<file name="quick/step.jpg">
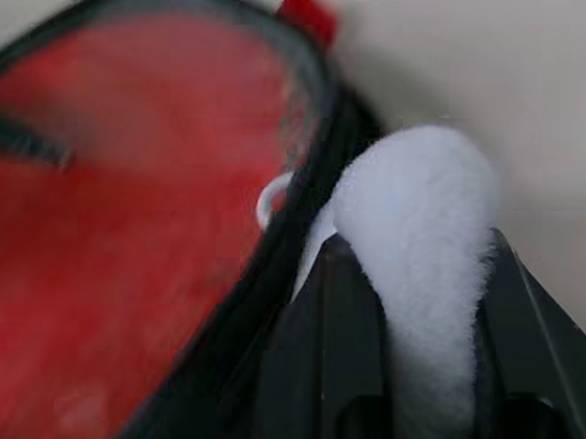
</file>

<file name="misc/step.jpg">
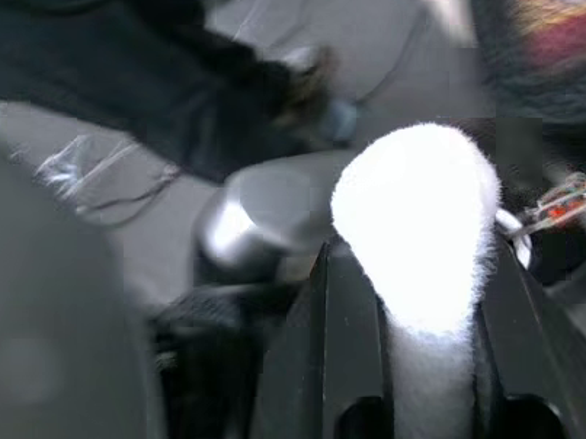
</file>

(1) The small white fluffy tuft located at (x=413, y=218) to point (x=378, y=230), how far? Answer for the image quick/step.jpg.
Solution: approximately 0.5 centimetres
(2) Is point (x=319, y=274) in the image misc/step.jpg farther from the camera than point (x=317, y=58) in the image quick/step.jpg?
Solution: no
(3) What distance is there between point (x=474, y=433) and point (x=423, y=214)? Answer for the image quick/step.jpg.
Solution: approximately 2.6 centimetres
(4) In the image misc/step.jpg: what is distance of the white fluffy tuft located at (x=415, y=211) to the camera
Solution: approximately 7.0 centimetres
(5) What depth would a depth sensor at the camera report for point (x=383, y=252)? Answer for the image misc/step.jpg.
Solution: approximately 7.0 centimetres
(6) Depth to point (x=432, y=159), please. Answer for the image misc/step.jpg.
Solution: approximately 7.2 centimetres
